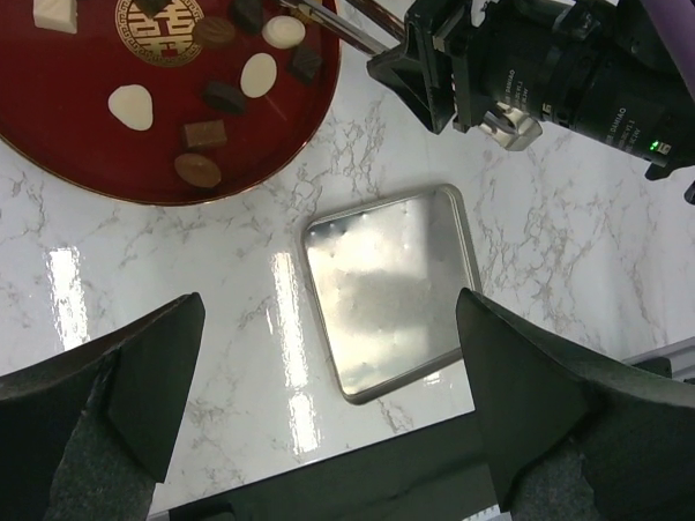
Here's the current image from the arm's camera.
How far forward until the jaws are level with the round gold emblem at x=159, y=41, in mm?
282 mm
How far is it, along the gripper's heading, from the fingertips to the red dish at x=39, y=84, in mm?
225 mm
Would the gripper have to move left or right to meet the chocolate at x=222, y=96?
left
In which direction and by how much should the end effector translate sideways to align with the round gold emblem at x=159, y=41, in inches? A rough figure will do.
left: 5 in
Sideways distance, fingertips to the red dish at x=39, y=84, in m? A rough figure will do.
left: 0.22 m
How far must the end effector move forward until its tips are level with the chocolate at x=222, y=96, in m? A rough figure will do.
0.24 m
